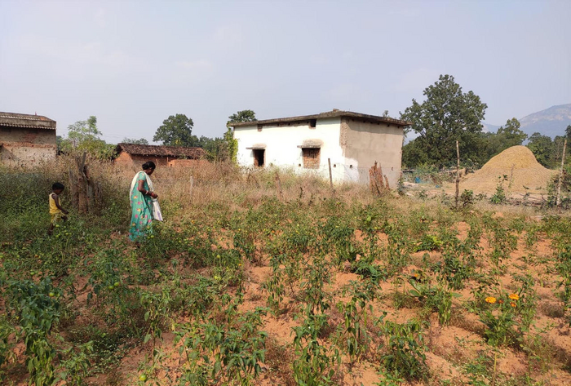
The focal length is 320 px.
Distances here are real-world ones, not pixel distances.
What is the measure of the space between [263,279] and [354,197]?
601 cm

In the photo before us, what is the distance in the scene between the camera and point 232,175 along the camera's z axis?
1219 centimetres

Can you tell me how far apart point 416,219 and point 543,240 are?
7.52 feet

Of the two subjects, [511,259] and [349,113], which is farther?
[349,113]

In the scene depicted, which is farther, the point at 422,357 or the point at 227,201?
the point at 227,201

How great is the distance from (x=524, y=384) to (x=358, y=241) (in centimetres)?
331

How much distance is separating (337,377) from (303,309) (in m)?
0.65

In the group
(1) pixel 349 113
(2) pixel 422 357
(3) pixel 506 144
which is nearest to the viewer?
(2) pixel 422 357

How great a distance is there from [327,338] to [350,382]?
0.60m

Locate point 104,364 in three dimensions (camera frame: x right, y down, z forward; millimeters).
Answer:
(-1350, 1275, 2391)

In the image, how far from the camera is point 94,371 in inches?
92.3

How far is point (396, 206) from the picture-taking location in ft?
28.9

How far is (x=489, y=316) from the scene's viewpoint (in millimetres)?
2855

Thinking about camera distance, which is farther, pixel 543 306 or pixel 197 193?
pixel 197 193

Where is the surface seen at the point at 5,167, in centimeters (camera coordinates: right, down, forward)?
(-758, -68, 870)

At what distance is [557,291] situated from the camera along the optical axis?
3896mm

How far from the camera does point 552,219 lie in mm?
6875

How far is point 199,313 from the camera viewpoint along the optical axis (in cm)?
277

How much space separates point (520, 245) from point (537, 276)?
1.72 m

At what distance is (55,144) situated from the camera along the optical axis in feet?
55.0

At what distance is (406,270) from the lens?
4.66m

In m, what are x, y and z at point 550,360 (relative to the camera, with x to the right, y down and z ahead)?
(2.20, 1.39, 2.68)

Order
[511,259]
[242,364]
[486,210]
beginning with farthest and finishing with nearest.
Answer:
[486,210], [511,259], [242,364]
